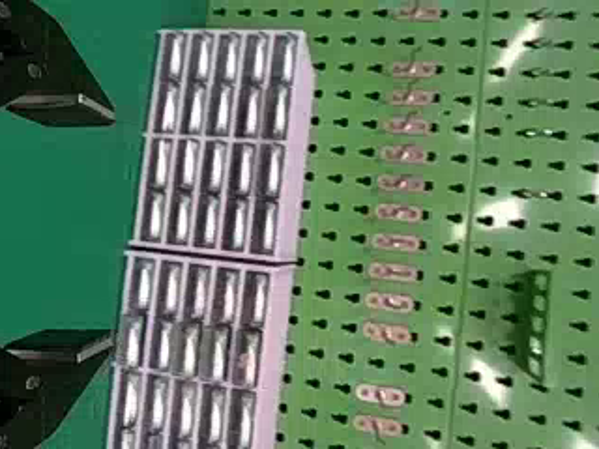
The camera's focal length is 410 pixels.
Find the distance between the point at (x=446, y=96) and the camera.
Answer: Roughly 68.0cm.
How far does the point at (x=296, y=418) lie from the point of view of this shot?
Answer: That's 66.9cm.
The point at (x=259, y=229) and the point at (x=414, y=264): how much farther off is the second one?
Answer: Just about 10.9cm.
